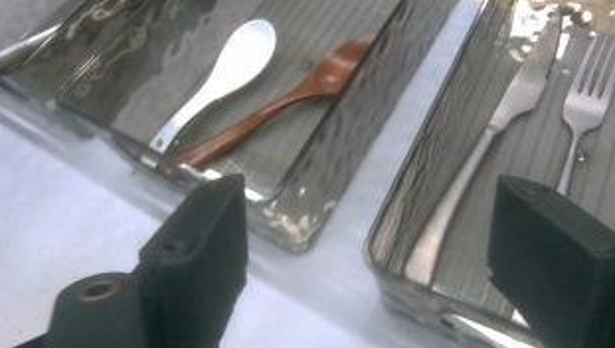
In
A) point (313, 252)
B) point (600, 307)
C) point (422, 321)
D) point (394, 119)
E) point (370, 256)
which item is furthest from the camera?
point (394, 119)

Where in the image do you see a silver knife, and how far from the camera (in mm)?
[493, 135], 261 mm

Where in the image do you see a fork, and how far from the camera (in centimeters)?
(590, 101), 25.9 centimeters

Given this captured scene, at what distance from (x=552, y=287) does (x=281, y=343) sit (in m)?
0.181

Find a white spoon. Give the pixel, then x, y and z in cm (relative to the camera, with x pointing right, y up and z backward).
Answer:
(228,64), at (-5.7, 8.0, -31.5)

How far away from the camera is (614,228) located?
22.3 cm

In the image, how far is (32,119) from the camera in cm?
35.6

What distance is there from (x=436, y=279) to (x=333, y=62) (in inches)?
6.04

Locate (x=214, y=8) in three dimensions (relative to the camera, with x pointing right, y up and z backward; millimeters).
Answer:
(-68, 123, -322)

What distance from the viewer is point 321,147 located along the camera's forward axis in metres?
0.209

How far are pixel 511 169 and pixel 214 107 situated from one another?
20.4 cm

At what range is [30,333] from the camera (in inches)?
10.49

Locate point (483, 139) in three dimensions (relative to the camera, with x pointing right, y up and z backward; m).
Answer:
(0.109, 0.021, -0.261)

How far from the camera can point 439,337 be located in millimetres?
216

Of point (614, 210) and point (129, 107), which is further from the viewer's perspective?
point (129, 107)

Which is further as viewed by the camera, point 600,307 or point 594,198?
point 594,198

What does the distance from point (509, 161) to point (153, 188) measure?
232 millimetres

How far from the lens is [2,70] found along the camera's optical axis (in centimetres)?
26.9

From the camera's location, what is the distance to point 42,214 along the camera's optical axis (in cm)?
30.7

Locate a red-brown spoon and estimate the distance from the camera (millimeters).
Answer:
(307,89), 290 millimeters

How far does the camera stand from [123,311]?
0.208 ft
